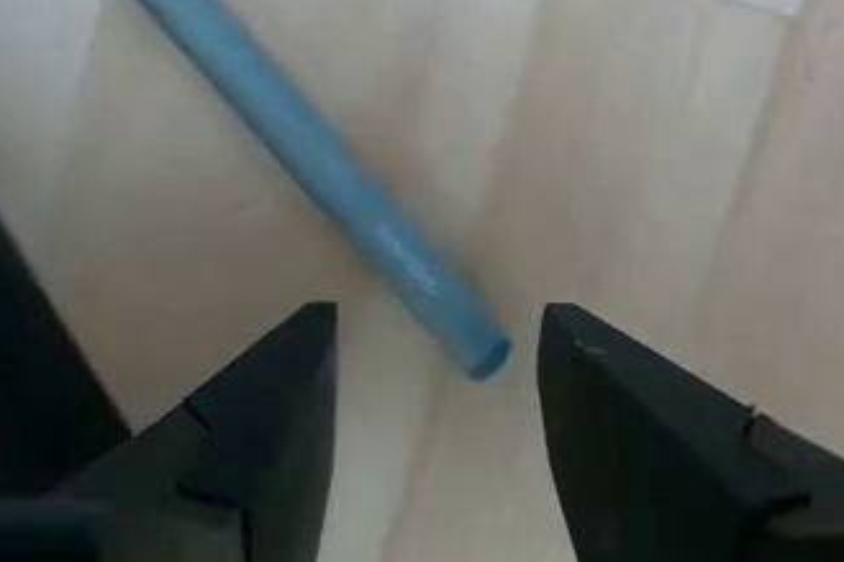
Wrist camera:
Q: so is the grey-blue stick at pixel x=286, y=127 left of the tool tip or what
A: Yes
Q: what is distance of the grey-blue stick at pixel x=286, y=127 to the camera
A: Approx. 11.5cm
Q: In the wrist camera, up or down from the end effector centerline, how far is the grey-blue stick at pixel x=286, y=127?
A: 2.5cm up
